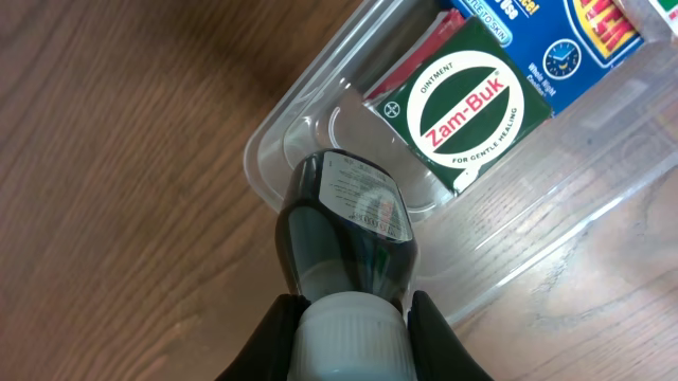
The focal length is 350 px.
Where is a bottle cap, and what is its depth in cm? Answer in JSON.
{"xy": [352, 338], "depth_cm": 6.8}
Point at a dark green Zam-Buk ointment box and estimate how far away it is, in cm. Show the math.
Location: (467, 106)
Opposite edges: (415, 152), (513, 64)
Size in the image = sqrt((513 - 415)**2 + (152 - 64)**2) = 132 px
Real size ~ 6.0 cm
Depth = focal length * real size / size in the image = 350 * 6.0 / 132 = 15.9 cm
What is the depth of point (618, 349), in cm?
27.4
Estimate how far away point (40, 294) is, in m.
0.32
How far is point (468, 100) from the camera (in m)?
0.16
